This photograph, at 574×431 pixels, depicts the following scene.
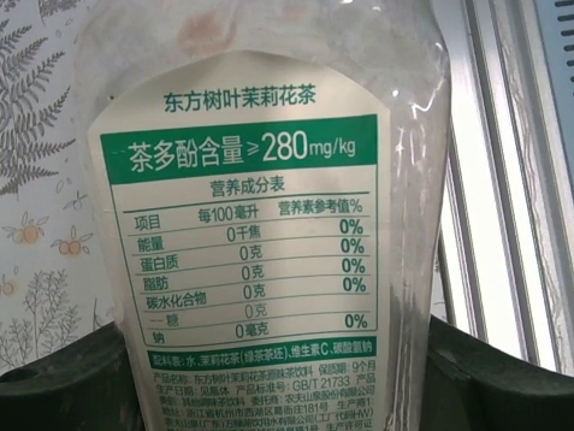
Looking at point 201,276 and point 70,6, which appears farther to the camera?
point 70,6

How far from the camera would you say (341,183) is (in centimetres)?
7.0

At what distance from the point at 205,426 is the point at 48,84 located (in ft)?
1.17

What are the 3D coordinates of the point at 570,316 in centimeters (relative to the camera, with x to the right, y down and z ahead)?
(18.3, 6.5, 30.2)

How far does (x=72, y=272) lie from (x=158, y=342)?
29.5 centimetres

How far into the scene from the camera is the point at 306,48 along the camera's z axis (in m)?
0.07

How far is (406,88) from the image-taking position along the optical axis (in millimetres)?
70

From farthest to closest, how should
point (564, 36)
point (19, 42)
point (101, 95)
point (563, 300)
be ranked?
point (19, 42) > point (564, 36) > point (563, 300) > point (101, 95)

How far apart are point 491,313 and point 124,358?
280 millimetres

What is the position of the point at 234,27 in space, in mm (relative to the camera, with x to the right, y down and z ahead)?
(-7, -26, 64)

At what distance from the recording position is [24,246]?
34.3cm

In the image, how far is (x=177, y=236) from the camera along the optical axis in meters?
0.07

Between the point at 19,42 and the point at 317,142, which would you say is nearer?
the point at 317,142

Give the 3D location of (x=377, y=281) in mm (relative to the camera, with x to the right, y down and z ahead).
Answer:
(14, 10, 74)

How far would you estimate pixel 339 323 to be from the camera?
0.07m

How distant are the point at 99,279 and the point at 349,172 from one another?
305mm

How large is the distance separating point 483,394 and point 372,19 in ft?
0.18

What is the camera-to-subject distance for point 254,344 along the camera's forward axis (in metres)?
0.07

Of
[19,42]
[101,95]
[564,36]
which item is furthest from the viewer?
[19,42]

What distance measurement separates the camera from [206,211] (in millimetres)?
69

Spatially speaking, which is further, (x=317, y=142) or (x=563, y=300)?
(x=563, y=300)

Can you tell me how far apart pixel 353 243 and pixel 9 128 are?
1.217 feet

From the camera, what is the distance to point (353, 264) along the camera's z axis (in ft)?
0.24
